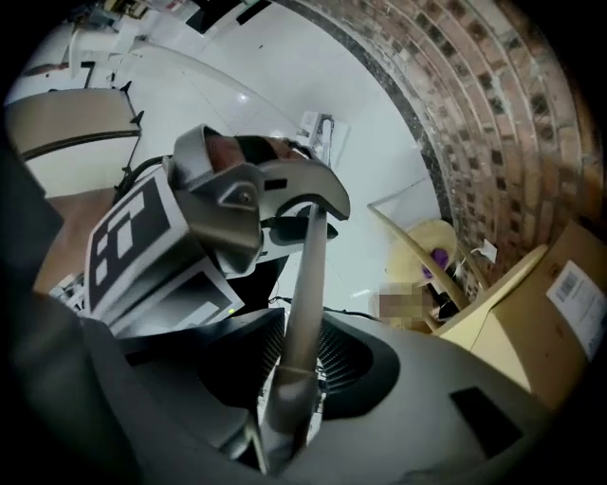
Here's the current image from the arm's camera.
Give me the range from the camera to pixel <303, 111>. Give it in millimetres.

Approximately 575mm

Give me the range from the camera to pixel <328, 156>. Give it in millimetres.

Approximately 664mm

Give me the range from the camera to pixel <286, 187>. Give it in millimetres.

Approximately 95mm

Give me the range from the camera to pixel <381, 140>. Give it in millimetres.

Approximately 571mm

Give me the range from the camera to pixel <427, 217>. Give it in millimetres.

Approximately 688mm

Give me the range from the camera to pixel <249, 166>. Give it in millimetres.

Approximately 70mm

